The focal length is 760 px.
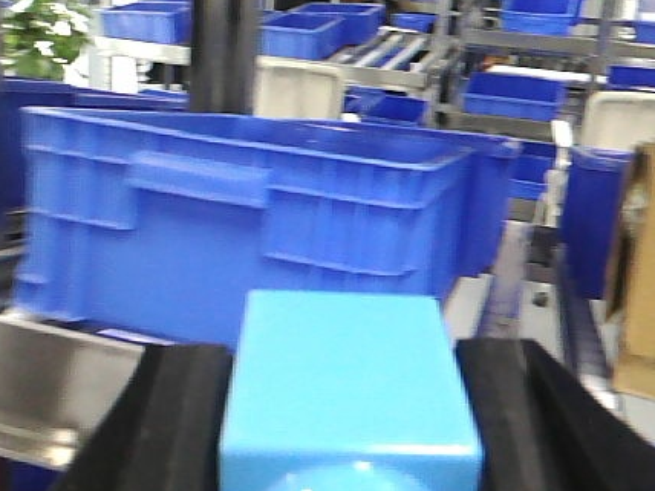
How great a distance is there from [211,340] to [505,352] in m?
0.478

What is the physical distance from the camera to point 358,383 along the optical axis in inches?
3.82

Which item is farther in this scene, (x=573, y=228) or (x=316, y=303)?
(x=573, y=228)

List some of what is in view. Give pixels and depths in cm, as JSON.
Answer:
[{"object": "light blue block", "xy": [343, 386], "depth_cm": 9.6}]

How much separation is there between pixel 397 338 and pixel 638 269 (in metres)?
0.471

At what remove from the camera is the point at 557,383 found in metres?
0.100

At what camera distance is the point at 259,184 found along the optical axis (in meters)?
0.516

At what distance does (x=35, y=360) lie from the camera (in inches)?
21.84

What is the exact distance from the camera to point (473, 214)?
832 mm

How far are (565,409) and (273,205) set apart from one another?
437mm

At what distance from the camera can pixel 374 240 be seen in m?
0.506

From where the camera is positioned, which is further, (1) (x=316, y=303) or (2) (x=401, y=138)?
(2) (x=401, y=138)

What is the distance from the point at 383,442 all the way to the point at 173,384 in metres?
0.028

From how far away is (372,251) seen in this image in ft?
1.671

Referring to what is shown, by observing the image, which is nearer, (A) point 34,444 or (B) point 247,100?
(A) point 34,444

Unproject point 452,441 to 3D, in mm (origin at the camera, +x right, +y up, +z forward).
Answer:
(14, -22, 88)

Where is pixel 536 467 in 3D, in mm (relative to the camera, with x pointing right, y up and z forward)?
(24, -25, 89)

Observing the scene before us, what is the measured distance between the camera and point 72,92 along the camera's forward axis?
3.681 ft
